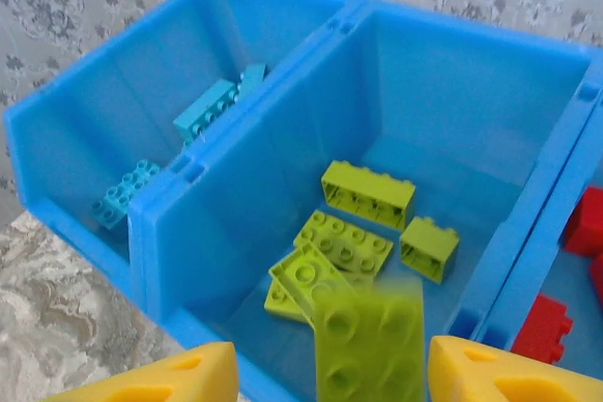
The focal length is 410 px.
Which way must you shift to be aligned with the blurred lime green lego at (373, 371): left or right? Right
